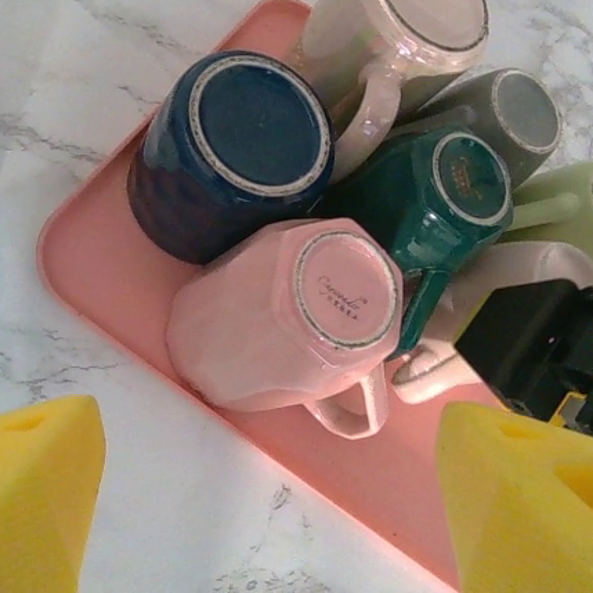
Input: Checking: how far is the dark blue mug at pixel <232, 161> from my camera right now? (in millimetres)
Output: 234 millimetres.
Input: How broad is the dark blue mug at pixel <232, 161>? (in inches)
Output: 3.1 inches.
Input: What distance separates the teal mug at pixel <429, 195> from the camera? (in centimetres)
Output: 24.3 centimetres.
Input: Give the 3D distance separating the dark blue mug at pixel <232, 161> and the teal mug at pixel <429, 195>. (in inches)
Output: 3.5 inches.
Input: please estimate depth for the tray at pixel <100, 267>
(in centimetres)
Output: 28.3 centimetres.
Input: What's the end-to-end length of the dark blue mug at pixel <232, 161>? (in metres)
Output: 0.113 metres.
